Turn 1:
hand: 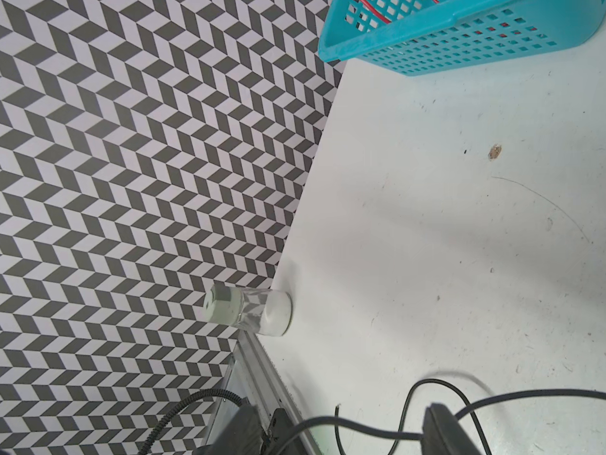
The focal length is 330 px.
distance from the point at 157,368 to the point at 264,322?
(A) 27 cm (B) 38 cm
A
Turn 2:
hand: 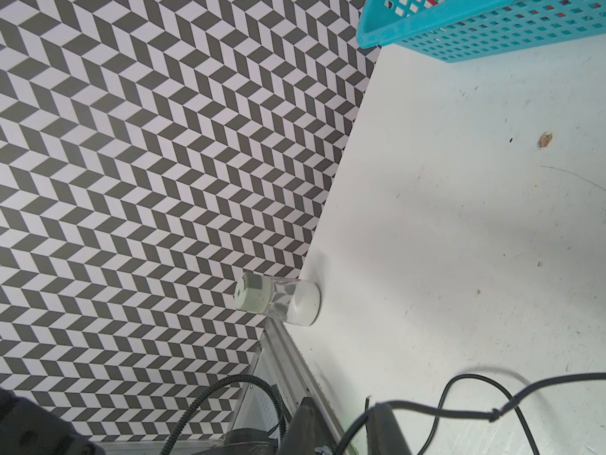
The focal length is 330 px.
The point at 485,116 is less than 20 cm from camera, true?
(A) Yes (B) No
B
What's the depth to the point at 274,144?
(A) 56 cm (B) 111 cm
A
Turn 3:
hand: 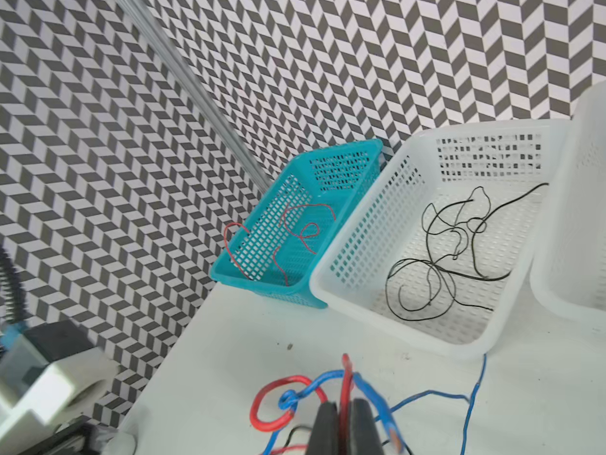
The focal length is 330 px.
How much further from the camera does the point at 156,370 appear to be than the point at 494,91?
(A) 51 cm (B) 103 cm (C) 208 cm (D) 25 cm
D
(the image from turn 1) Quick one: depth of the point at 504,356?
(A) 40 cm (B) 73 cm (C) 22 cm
C
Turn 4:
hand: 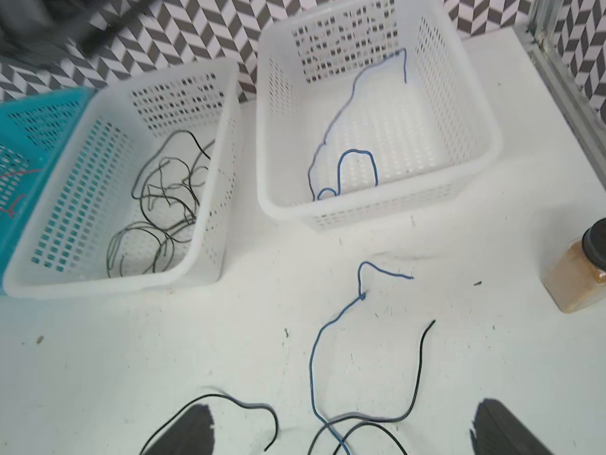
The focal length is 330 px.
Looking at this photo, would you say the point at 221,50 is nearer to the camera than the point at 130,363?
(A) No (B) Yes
A
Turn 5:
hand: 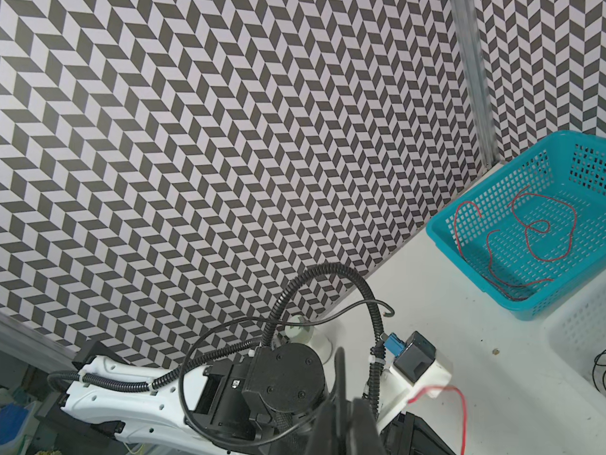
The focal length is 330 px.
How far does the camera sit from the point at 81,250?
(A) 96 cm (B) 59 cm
B
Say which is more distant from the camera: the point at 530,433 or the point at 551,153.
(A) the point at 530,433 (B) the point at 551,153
B
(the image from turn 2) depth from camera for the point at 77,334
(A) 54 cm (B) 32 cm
A
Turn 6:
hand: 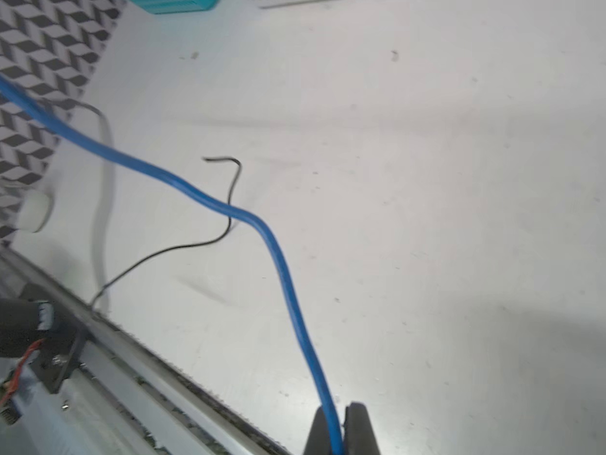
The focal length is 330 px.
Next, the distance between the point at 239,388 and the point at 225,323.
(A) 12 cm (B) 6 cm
B
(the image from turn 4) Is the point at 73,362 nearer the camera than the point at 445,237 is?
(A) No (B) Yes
A
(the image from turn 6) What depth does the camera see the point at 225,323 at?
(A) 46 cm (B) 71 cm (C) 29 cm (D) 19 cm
C
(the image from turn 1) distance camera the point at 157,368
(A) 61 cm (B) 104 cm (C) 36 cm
A
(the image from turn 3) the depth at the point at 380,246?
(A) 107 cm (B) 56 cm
B
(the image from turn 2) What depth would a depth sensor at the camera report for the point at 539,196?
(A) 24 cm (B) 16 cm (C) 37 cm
A
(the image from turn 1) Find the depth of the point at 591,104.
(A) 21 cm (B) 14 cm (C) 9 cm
A
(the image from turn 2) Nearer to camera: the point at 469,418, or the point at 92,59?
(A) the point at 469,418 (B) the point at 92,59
A
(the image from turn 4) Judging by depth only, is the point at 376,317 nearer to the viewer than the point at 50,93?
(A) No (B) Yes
B
